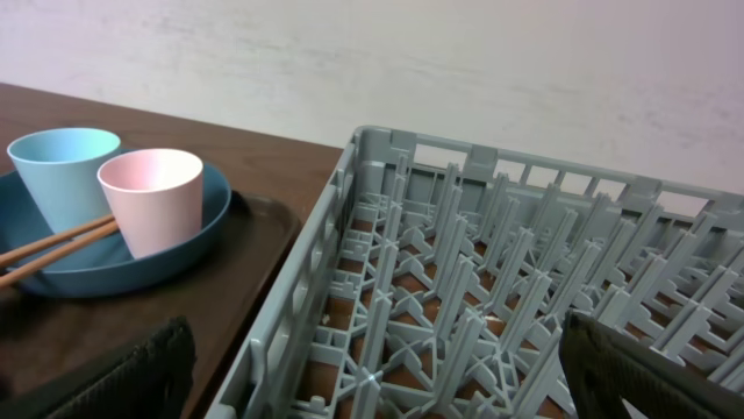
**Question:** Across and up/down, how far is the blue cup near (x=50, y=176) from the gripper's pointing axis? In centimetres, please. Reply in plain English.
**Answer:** In the gripper's frame, pointing the fingers straight at the blue cup near (x=50, y=176) calls for a shift of 24.7 cm to the left and 2.6 cm down.

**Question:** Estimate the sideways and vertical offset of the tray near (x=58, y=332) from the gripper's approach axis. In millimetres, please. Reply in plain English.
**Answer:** To line the gripper up with the tray near (x=58, y=332) in its own frame, it should move 220 mm to the left and 118 mm down.

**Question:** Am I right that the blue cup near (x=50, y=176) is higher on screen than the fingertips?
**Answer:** Yes.

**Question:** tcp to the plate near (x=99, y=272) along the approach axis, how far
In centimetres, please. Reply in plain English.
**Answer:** In the gripper's forward direction, the gap from the tips to the plate near (x=99, y=272) measures 14.2 cm.

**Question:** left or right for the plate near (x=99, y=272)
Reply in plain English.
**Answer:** From the hand's current position, the plate near (x=99, y=272) is to the left.

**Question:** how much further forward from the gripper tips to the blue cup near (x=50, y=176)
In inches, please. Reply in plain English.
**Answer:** Along the gripper's pointing direction, the blue cup near (x=50, y=176) lies ahead of the fingertips by 7.8 in.

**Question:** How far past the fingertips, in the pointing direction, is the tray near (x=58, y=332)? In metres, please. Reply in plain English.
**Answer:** Projected onto the approach axis, the distance from the fingertips to the tray near (x=58, y=332) comes to 0.130 m.

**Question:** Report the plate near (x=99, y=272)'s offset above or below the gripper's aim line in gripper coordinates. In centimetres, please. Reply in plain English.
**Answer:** The TCP, moving up or down in the gripper's frame to center on the plate near (x=99, y=272), needs to go 7.6 cm down.

